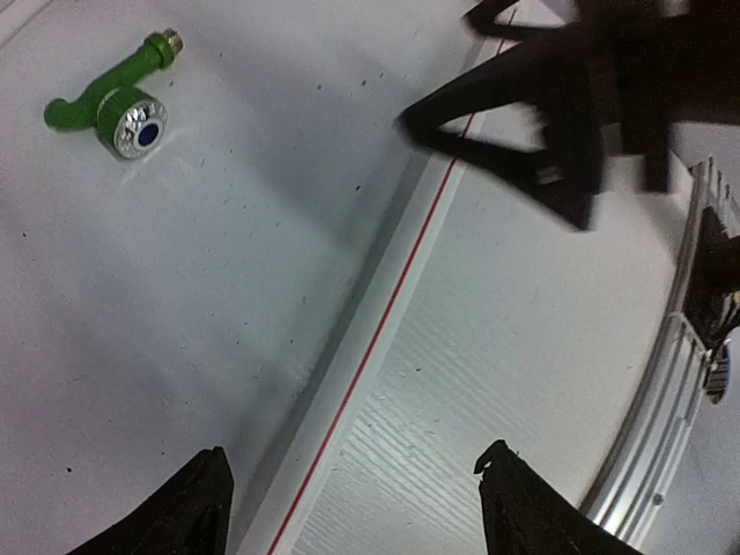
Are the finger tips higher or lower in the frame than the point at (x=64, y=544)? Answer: Higher
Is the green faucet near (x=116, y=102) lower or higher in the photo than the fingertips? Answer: Higher
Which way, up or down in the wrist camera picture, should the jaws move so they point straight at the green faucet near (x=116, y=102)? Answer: Up
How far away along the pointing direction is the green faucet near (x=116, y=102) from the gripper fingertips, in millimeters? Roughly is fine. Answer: Approx. 162 millimetres
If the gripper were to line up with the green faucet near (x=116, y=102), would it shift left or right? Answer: Left
